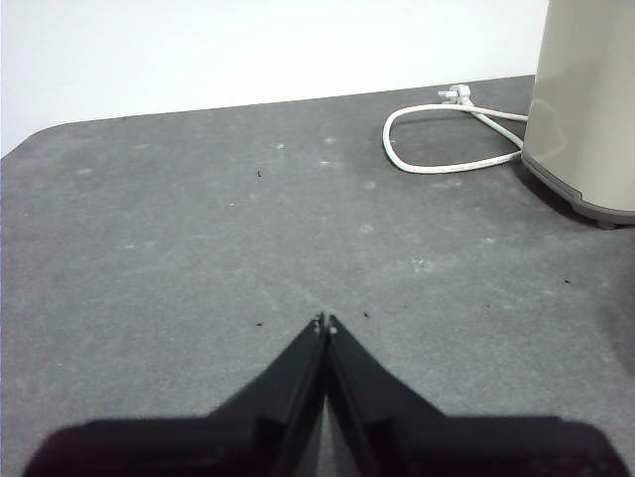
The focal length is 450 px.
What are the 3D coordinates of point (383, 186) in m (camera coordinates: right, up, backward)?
(0.061, 0.055, -0.470)

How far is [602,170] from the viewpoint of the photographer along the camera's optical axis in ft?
1.15

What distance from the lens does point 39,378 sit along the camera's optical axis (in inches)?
11.17

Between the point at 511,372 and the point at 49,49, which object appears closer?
the point at 511,372

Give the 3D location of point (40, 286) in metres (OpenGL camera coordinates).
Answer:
(-0.228, -0.038, -0.363)

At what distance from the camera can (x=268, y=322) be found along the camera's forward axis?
31.1 cm

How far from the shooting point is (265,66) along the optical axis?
71.0 cm

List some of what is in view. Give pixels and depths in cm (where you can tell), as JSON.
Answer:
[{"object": "cord", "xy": [446, 139]}, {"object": "toaster", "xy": [590, 99], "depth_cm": 34.2}]

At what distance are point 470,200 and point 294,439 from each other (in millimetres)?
388

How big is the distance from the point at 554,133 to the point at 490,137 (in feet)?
0.57

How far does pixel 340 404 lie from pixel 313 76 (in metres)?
0.70

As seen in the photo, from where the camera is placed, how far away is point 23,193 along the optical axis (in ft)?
1.67

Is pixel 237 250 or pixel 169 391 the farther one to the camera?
pixel 237 250

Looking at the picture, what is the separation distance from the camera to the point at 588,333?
28.4cm

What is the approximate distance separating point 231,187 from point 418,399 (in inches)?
16.93

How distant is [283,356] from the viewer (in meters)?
0.10

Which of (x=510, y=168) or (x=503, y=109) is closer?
(x=510, y=168)

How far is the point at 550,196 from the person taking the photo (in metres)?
0.43
